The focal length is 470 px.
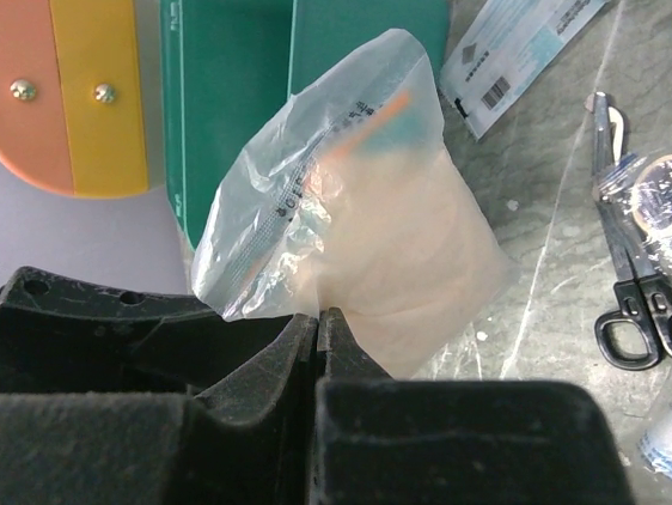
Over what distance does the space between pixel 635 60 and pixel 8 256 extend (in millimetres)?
769

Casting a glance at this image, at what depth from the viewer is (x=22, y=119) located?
18.65 inches

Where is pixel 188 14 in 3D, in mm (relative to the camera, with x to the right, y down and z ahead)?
(-108, -174, 345)

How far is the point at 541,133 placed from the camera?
0.894 feet

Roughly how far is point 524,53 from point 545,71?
0.017 m

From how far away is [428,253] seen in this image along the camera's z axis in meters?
0.162

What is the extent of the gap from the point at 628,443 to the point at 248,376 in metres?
0.261

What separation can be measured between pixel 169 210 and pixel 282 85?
1.535ft

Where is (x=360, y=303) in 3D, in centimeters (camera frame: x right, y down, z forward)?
(0.8, 1.7, 15.8)

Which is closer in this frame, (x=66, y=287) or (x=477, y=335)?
(x=66, y=287)

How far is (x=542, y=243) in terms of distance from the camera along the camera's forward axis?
0.925 feet

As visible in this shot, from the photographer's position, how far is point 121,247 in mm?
763

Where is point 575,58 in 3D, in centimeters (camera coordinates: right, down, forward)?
(12.9, -10.4, 25.0)

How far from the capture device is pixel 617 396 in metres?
0.259

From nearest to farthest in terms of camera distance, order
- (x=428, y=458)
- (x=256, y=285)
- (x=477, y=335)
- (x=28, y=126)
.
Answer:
(x=428, y=458), (x=256, y=285), (x=477, y=335), (x=28, y=126)

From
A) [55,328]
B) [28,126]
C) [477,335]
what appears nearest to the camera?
[55,328]

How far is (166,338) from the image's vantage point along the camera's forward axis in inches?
6.93

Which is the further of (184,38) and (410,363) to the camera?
(184,38)

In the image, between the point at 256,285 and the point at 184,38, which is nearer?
the point at 256,285

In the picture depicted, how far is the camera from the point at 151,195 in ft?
2.592

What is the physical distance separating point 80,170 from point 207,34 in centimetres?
25.2

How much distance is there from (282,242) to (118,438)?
0.106m

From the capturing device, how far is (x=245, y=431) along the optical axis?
0.044m
